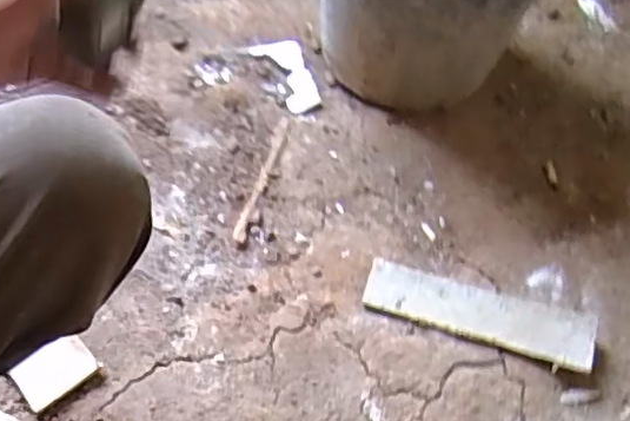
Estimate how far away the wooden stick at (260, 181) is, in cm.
87.4
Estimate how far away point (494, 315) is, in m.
0.76
